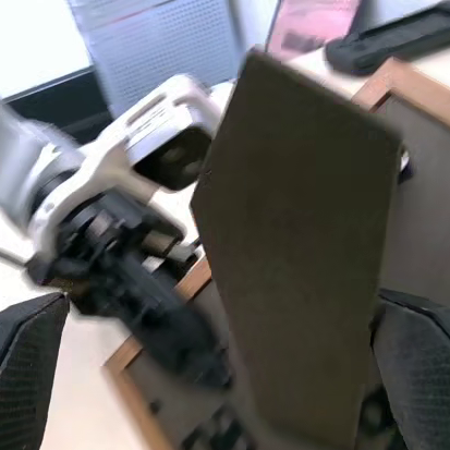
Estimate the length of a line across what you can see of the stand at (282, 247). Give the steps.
Real size ≈ 4.2 cm
Endpoints: (201, 235), (381, 263)
Size in the image = √((381 − 201)² + (263 − 235)²) = 182 px
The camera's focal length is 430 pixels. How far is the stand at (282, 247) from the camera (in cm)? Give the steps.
Depth = focal length × real size ÷ size in the image = 430 × 4.2 ÷ 182 = 9.9 cm
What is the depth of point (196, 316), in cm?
18.0
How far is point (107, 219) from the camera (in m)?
0.199
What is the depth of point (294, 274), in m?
0.102
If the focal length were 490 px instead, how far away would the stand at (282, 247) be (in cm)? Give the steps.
Depth = focal length × real size ÷ size in the image = 490 × 4.2 ÷ 182 = 11.3 cm
